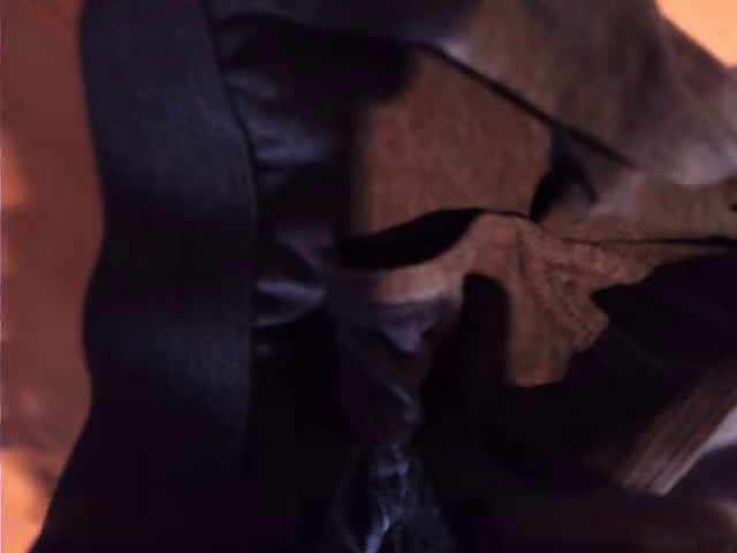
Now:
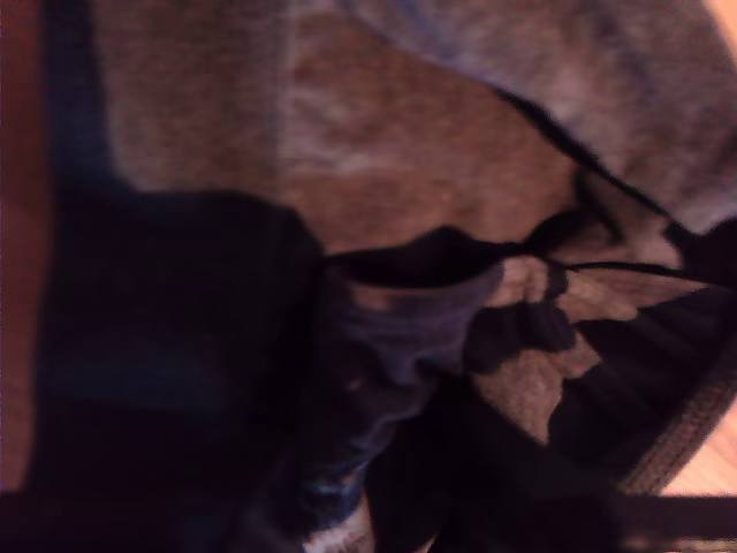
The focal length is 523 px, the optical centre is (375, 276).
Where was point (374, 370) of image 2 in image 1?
moved
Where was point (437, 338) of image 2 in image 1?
moved
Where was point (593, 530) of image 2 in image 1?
on the gripper
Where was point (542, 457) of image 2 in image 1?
on the gripper
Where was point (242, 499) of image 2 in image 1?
on the gripper
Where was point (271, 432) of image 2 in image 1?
on the gripper
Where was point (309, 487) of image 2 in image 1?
on the gripper
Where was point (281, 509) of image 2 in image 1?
on the gripper
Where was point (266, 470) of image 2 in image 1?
on the gripper
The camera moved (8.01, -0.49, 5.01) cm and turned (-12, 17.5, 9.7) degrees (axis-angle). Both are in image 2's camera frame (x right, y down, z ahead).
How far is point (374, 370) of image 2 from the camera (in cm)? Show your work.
In image 1: it moved, so can't triangulate
Depth ≈ 9.3 cm
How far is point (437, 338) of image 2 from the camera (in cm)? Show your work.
In image 1: it moved, so can't triangulate
Depth ≈ 9.4 cm
